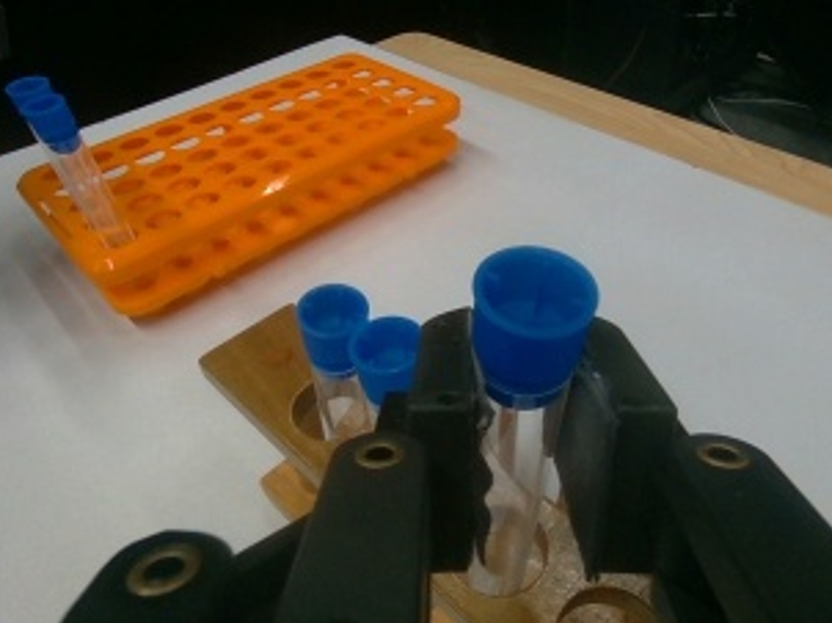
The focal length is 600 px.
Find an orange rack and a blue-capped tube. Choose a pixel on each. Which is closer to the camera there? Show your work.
Orange rack: pixel (249, 172), depth ≈ 33.3 cm
Blue-capped tube: pixel (535, 293), depth ≈ 7.3 cm
Compare the depths: 7.3 < 33.3
Closer: blue-capped tube
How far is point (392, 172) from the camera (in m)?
0.379
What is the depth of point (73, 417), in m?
0.275
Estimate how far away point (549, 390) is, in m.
0.074
